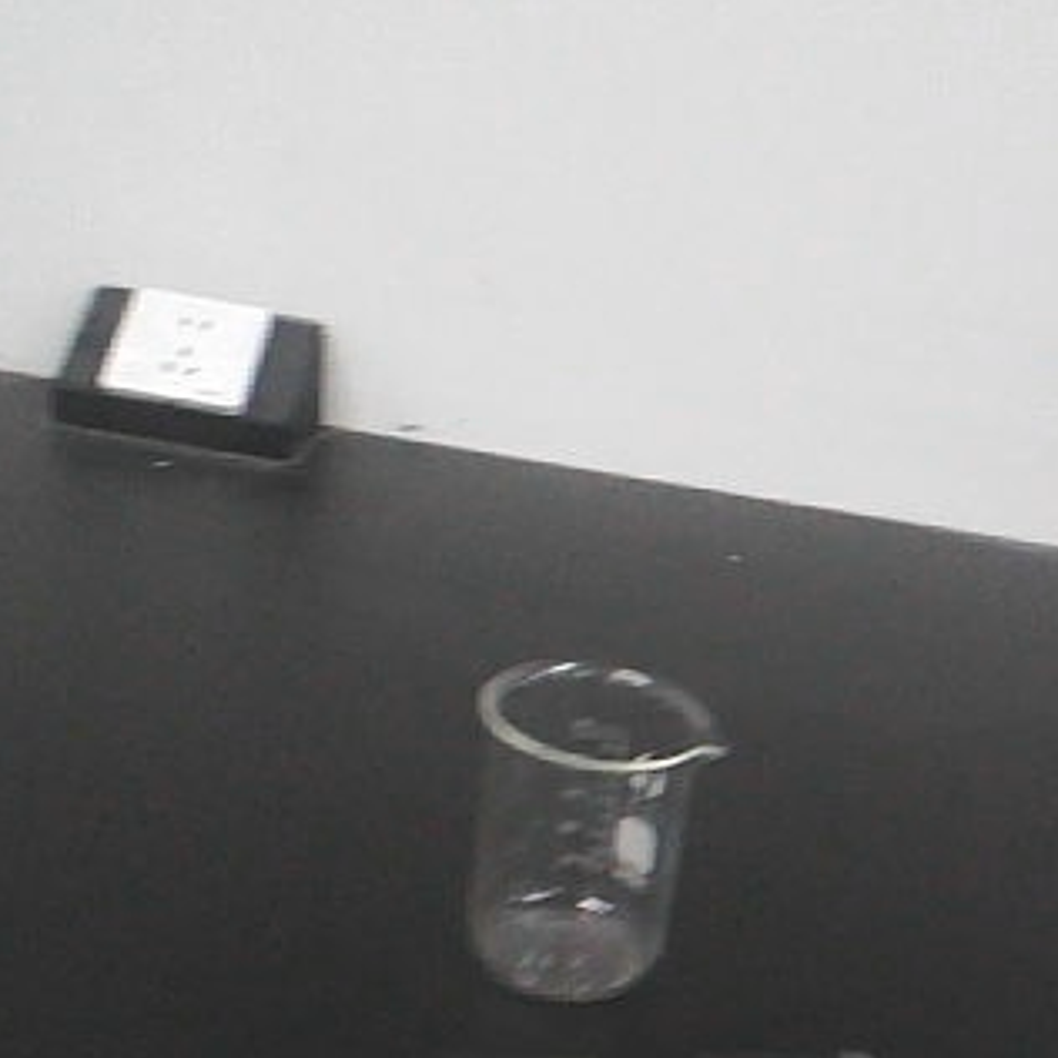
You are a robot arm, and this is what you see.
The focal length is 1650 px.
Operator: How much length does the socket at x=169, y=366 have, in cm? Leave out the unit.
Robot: 14.7
